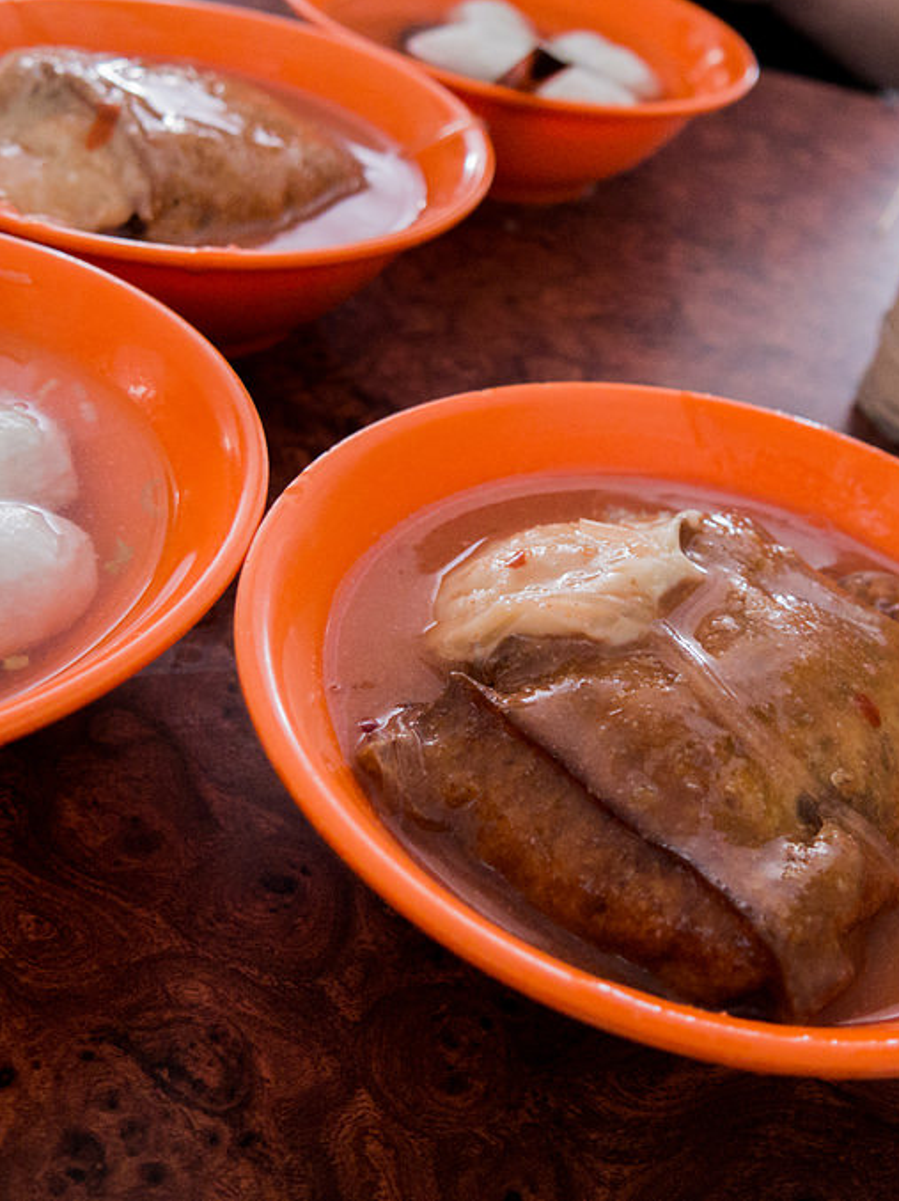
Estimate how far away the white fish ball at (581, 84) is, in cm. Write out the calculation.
Opposite edges: (537, 88), (639, 100)
Real size ≈ 2.9 cm
Size in pixels = √((639 − 537)² + (100 − 88)²) = 103 px
Focal length ≈ 1500 px
Distance = focal length × real size / size in pixels = 1500 × 2.9 / 103 = 42.2 cm
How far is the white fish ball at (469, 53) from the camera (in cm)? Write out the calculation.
Opposite edges: (407, 39), (521, 61)
Real size ≈ 3.5 cm
Size in pixels = √((521 − 407)² + (61 − 39)²) = 116 px
Distance = focal length × real size / size in pixels = 1500 × 3.5 / 116 = 45.3 cm
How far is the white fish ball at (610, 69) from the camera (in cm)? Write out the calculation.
Opposite edges: (551, 38), (659, 92)
Real size ≈ 3.9 cm
Size in pixels = √((659 − 551)² + (92 − 38)²) = 121 px
Distance = focal length × real size / size in pixels = 1500 × 3.9 / 121 = 48.3 cm
